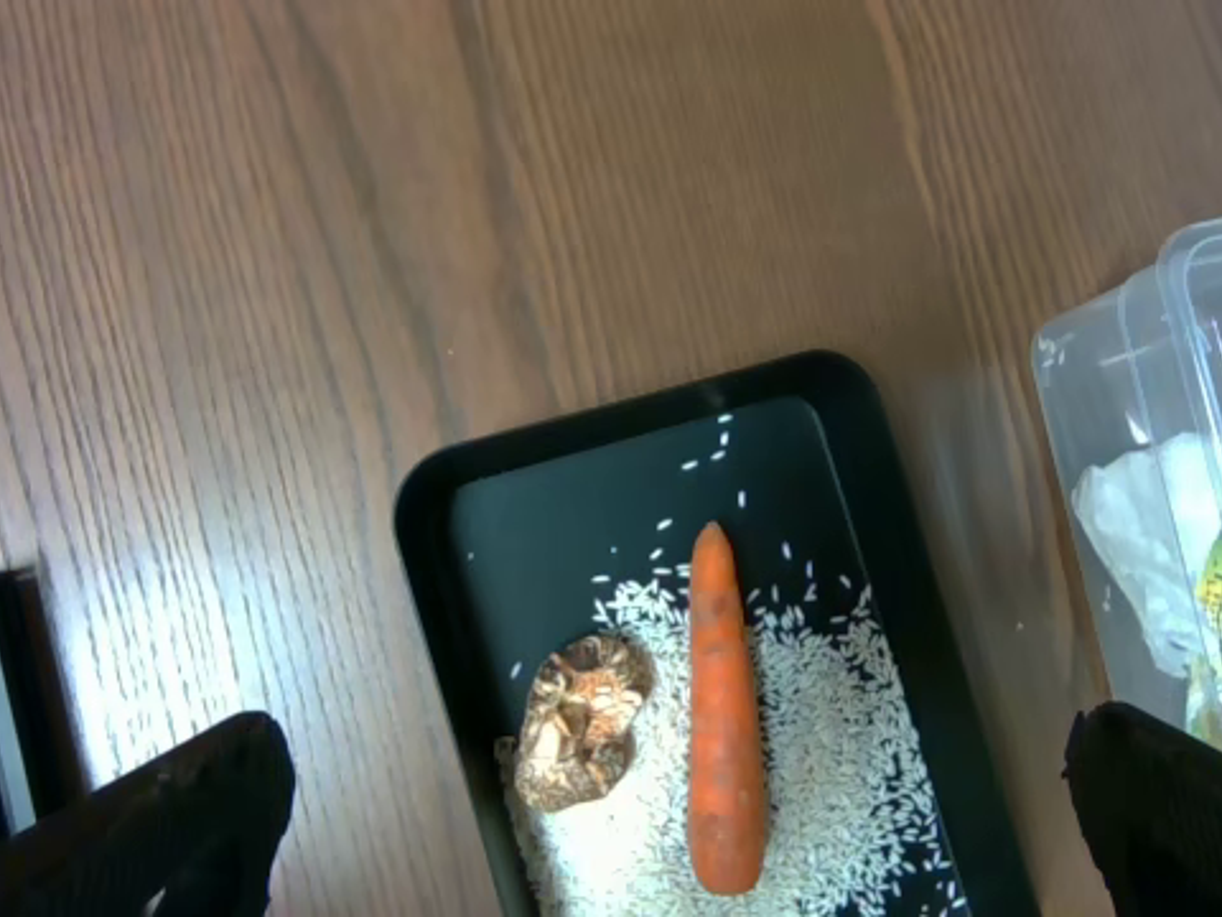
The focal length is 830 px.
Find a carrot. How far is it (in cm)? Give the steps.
Pixel: (724, 737)
Edge pixels: (693, 708), (757, 708)
Size in pixels = 757 − 693 = 64 px
Physical size ≈ 2.5 cm
Distance = focal length × physical size / size in pixels = 830 × 2.5 / 64 = 32.4 cm
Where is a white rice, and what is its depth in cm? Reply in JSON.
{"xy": [849, 790], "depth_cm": 33.9}
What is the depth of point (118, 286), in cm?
30.1
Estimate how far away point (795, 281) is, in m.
0.36
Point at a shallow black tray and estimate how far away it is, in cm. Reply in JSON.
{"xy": [543, 495], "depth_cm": 32.5}
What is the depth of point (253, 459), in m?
0.30
